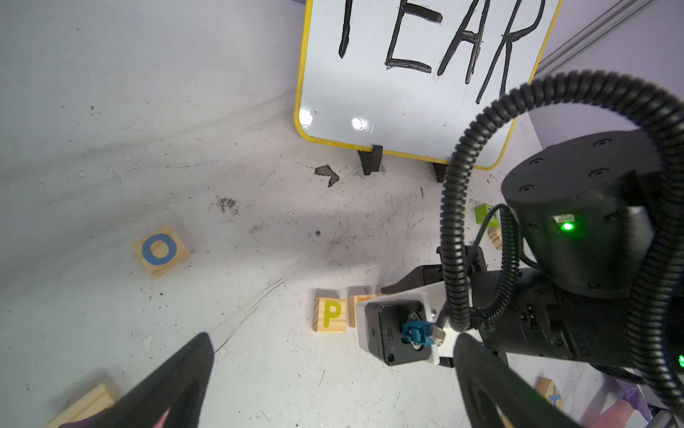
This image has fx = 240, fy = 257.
Q1. What is the depth gap between the gripper fingertips and the block at pixel column 160, row 250, along the approach direction only? Use a full sentence.
A1. The gripper's remaining advance to be level with the block at pixel column 160, row 250 is 0.100m.

Q2. does the tool need to go right to center on the block at pixel column 160, row 250
Return a boolean.
A2. False

